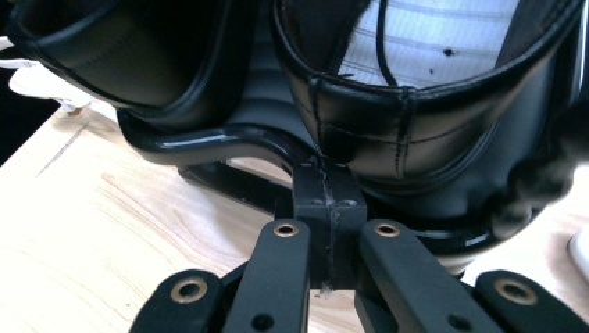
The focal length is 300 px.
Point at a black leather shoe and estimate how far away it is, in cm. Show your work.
Position in the image: (152, 53)
Edge pixels: (46, 65), (246, 65)
Size in pixels = 246 − 46 = 200 px
Physical size ≈ 9.9 cm
Depth = focal length × physical size / size in pixels = 300 × 9.9 / 200 = 14.8 cm
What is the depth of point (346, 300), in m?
0.224
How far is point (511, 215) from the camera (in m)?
0.122
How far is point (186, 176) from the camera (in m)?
0.304
